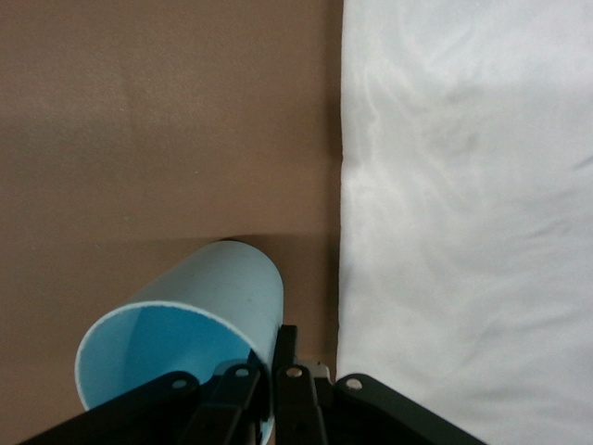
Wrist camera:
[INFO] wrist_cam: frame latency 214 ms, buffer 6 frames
how far between point x=116, y=186 and point x=274, y=192
Measure in cm.
8.6 centimetres
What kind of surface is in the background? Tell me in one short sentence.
There is a plain brown surface with a white cloth on the right.
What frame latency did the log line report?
214 ms
Please compare the cloth seen at x=464, y=186 and the tilted blue cup seen at x=218, y=291 and say which is nearer to the camera.
the tilted blue cup
Tell me how far it is between the cloth seen at x=464, y=186 and the tilted blue cup seen at x=218, y=291. Measure in cm.
13.6 centimetres
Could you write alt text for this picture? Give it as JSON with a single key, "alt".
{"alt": "A black gripper at the rim of a light blue cup, with a brown surface behind and white cloth on the right"}
Between point x=481, y=161 and point x=521, y=374, which is nearer the lens?
point x=481, y=161
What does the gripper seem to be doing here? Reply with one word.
Grasping
